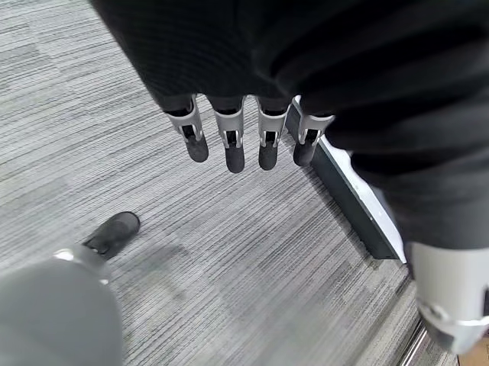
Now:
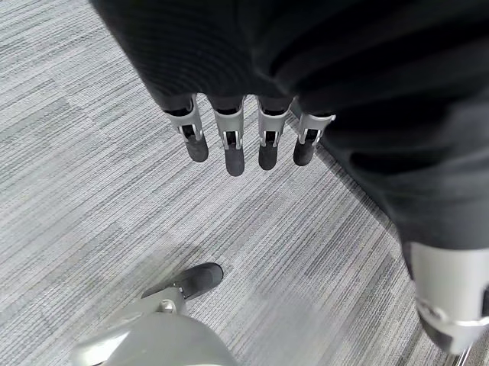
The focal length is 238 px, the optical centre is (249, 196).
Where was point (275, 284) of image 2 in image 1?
[225, 271]
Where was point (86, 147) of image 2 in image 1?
[47, 96]
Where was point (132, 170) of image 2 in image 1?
[91, 128]
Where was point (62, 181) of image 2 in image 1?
[13, 126]
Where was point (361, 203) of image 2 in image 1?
[326, 206]
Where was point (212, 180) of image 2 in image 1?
[176, 155]
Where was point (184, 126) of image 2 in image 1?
on the gripper
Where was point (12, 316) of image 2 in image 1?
out of view
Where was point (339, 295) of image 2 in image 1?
[290, 293]
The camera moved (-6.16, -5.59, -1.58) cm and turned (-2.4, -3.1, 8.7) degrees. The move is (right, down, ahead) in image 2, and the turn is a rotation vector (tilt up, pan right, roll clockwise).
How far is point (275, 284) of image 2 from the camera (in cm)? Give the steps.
In image 1: (225, 271)
Lens distortion: small
Without the rotation = (225, 271) rotated by (2.4, 3.1, -8.7) degrees = (249, 262)
Shift in x = 249 - 275 = -26 px
Pixels from centre = 249 - 249 = 0 px
Depth = (focal length * move right - pixels from centre * move ahead) / shift = (238 * (-6.16) - 0 * (-1.58)) / (-26) = (-1466.08 - 0) / (-26) = -1466.08 / (-26) = 56.4 cm
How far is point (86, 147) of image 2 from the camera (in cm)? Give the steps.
In image 1: (47, 96)
Lens distortion: small
Without the rotation = (47, 96) rotated by (2.4, 3.1, -8.7) degrees = (52, 119)
Shift in x = 52 - 86 = -34 px
Pixels from centre = 52 - 249 = -197 px
Depth = (focal length * move right - pixels from centre * move ahead) / shift = (238 * (-6.16) - (-197) * (-1.58)) / (-34) = (-1466.08 - 311.26) / (-34) = -1777.34 / (-34) = 52.3 cm
